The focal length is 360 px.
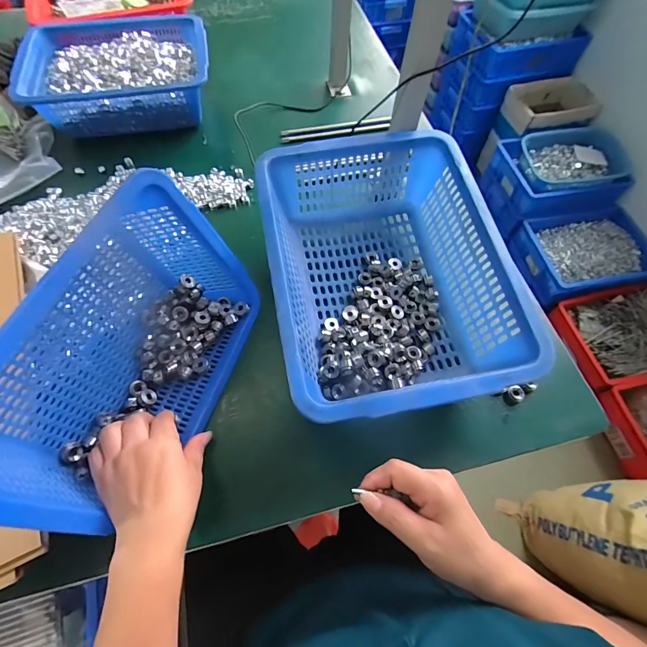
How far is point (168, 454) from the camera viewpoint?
0.340m

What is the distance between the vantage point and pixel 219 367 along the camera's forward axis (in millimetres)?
457

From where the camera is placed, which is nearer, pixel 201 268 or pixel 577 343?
pixel 201 268

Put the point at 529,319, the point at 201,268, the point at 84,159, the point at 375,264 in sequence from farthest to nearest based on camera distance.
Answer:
the point at 84,159, the point at 375,264, the point at 201,268, the point at 529,319

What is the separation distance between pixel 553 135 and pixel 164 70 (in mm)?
1564

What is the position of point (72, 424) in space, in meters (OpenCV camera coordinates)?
(-0.270, 0.109, 0.389)

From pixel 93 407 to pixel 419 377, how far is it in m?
0.386

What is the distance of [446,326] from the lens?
0.498 metres

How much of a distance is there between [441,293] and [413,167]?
20.4 cm

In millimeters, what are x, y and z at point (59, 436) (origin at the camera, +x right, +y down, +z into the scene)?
(-276, 118, 376)

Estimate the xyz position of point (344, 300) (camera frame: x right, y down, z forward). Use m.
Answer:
(0.030, -0.033, 0.514)

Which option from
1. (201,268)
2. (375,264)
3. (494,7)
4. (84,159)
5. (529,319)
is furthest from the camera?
(494,7)

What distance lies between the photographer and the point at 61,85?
635 millimetres

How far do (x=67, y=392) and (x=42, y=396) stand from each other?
24 mm

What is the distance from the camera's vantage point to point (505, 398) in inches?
17.58

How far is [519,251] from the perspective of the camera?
1.499 m

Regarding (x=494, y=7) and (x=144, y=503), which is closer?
(x=144, y=503)

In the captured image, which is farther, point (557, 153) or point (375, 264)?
point (557, 153)

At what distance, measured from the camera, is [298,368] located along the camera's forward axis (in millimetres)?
356

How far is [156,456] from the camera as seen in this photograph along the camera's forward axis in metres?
0.334

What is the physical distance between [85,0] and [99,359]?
827 millimetres

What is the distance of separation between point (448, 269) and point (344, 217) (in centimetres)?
17.6

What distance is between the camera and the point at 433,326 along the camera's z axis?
0.491 metres
